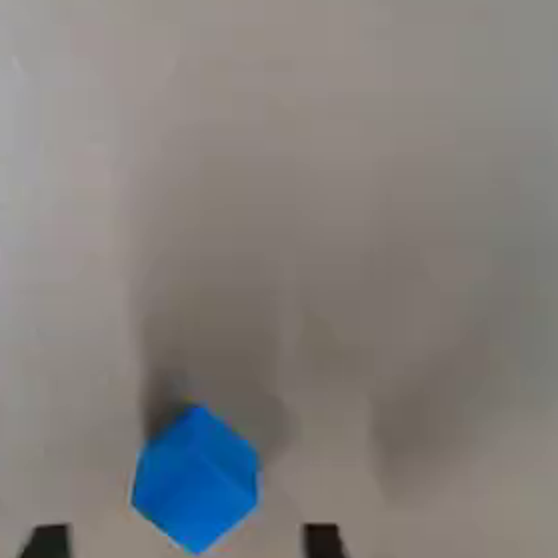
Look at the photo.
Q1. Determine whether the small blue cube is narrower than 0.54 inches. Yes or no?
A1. no

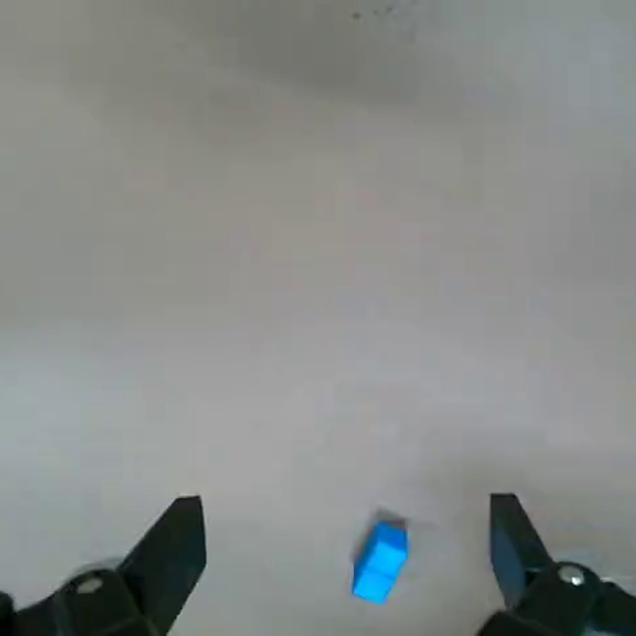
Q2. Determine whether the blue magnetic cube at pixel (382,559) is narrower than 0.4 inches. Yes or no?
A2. no

